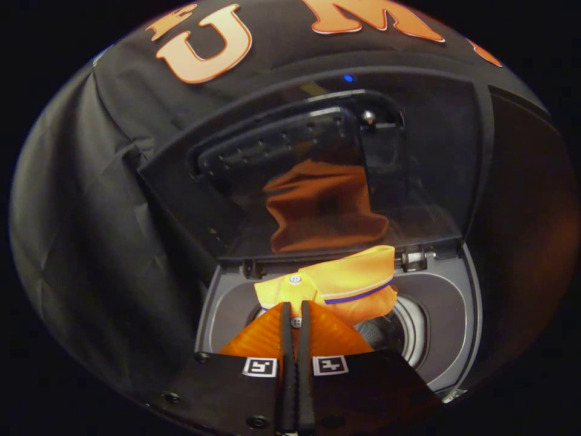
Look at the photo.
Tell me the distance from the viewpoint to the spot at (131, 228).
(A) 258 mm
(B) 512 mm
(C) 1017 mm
B
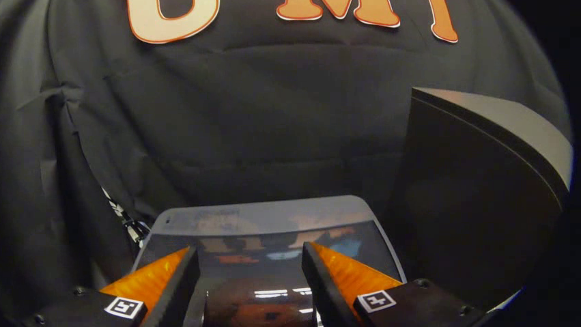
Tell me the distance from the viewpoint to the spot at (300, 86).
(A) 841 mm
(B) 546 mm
B
